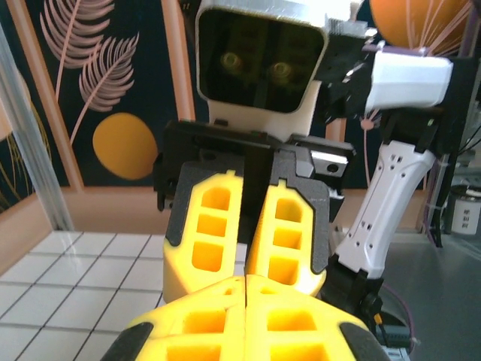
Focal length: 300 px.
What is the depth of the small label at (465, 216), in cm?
73.6
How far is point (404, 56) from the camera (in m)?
0.315
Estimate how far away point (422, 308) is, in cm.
54.2
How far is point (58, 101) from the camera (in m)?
0.743
